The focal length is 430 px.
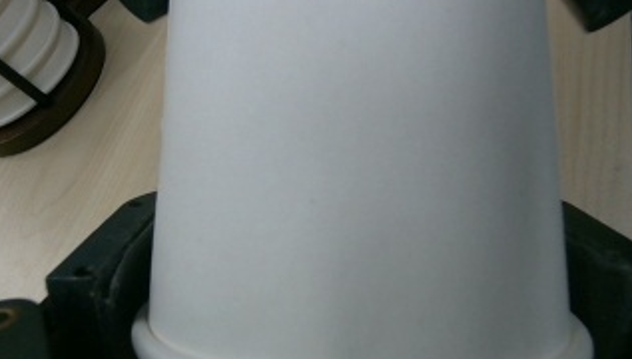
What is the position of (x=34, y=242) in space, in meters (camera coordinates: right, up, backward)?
(-0.143, -0.032, -0.215)

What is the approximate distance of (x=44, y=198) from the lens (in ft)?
0.744

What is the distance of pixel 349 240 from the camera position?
0.050 meters

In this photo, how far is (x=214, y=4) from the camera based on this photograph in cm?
5.9

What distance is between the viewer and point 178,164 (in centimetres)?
6.1

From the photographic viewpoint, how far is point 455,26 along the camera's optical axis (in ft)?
0.171

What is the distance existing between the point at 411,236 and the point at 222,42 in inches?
1.37

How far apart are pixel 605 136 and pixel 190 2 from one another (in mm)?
147

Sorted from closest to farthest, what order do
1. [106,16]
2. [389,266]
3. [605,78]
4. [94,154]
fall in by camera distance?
[389,266], [605,78], [94,154], [106,16]

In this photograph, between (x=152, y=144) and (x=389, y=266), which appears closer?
(x=389, y=266)

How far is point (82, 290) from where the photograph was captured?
62 mm

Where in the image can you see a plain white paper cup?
[361,172]

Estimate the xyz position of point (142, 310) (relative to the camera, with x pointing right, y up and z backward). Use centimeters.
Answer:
(-2.9, -2.2, -7.2)

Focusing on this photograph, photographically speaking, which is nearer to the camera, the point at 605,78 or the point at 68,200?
the point at 605,78

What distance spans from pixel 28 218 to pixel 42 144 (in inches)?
1.87

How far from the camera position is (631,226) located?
13.6 cm

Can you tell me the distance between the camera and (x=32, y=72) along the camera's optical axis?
0.752ft
